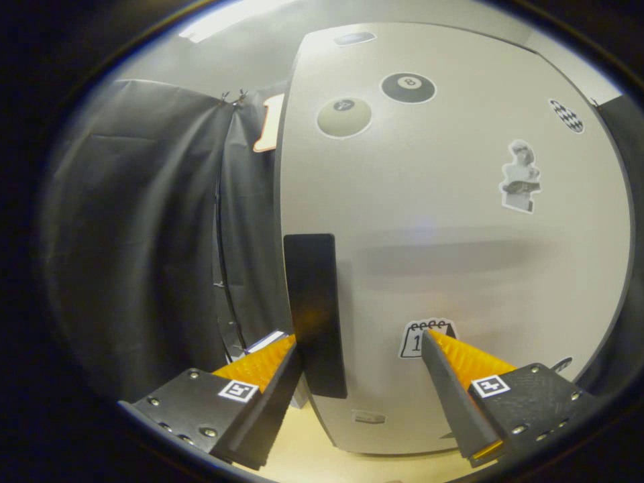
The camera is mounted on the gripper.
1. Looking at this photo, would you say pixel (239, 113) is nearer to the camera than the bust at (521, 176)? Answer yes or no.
No.
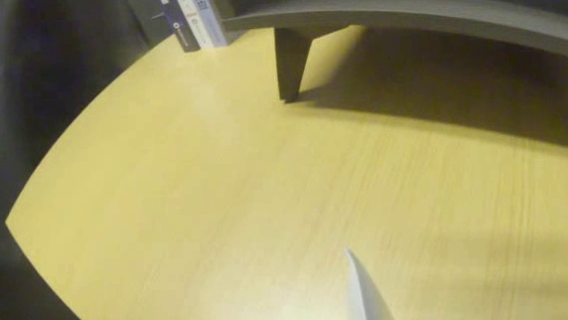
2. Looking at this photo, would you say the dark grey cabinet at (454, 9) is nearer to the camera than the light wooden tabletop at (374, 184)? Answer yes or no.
Yes.
